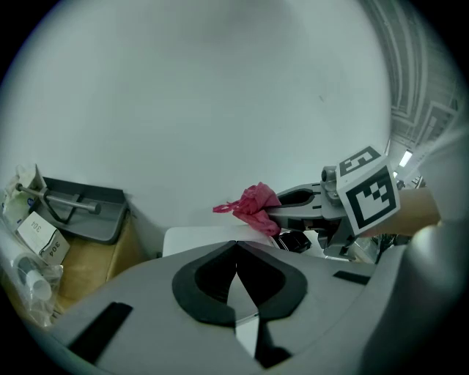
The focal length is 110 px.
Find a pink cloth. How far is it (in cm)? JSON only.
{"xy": [252, 205], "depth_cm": 16.2}
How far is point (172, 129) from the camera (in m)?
0.159
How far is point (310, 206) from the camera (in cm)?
14.1
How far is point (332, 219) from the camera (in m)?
0.109
